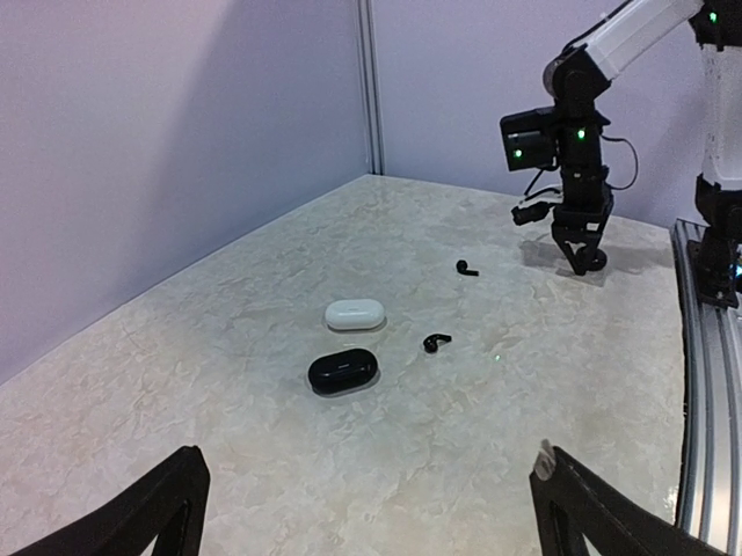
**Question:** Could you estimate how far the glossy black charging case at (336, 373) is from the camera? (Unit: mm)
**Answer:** I'd estimate 356mm.

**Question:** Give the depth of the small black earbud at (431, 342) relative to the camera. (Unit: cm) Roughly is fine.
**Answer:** Around 40cm.

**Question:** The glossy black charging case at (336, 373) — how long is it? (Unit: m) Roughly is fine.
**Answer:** around 0.07m

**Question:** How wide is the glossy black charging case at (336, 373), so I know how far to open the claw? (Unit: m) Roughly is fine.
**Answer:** Around 0.04m across.

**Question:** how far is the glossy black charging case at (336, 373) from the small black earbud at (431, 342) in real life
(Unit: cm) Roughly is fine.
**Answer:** 11cm or so.

